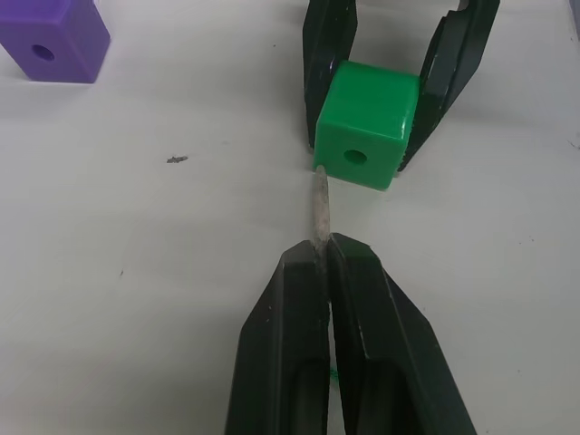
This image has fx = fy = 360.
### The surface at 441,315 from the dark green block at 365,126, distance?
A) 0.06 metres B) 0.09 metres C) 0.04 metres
A

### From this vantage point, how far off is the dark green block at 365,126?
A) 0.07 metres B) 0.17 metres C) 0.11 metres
C

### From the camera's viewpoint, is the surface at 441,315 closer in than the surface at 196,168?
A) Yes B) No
A

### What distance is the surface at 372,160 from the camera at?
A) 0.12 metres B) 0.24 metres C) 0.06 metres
A

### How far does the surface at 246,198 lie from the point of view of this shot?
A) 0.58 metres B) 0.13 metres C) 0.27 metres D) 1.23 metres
B

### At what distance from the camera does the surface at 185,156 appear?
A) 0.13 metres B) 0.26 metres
A

